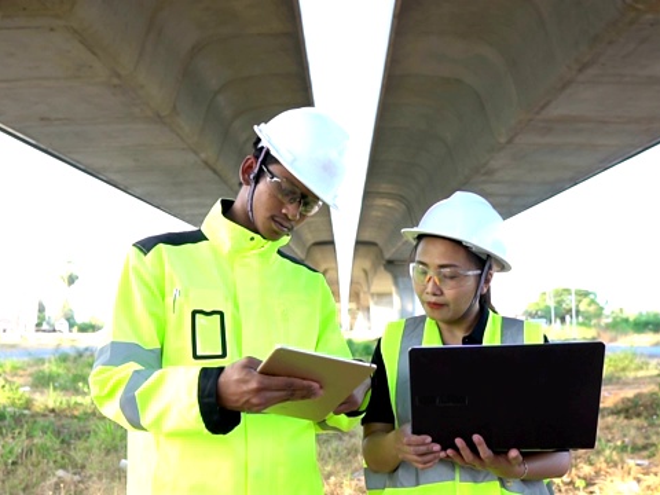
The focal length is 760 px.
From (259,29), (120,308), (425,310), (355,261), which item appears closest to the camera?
(120,308)

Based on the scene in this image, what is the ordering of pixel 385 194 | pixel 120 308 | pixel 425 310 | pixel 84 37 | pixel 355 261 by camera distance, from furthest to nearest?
1. pixel 355 261
2. pixel 385 194
3. pixel 84 37
4. pixel 425 310
5. pixel 120 308

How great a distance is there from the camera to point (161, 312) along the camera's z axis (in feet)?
7.25

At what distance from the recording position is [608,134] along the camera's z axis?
1429cm

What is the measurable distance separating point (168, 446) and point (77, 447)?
6535 mm

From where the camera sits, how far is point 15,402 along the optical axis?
432 inches

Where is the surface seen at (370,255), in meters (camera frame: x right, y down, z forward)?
(2.54, 0.47, 47.54)

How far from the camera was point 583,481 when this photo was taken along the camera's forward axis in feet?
21.6

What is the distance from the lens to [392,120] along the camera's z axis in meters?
17.0

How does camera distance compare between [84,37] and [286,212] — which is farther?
[84,37]

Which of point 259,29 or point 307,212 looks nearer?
point 307,212

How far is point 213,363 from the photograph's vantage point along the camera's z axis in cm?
216

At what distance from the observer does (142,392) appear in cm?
196

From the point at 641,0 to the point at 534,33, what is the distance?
2.28m

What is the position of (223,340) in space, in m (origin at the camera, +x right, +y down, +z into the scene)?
(-0.30, 0.27, 2.19)

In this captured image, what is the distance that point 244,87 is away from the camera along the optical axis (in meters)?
14.2

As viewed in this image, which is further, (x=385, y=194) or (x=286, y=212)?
(x=385, y=194)

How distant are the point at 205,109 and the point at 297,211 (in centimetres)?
1228

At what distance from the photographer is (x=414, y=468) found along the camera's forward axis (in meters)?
2.51

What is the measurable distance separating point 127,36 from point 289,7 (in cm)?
232

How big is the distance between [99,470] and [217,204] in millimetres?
5485

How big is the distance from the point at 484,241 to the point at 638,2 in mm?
7128

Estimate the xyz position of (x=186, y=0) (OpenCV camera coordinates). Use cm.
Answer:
(-198, -340, 1055)
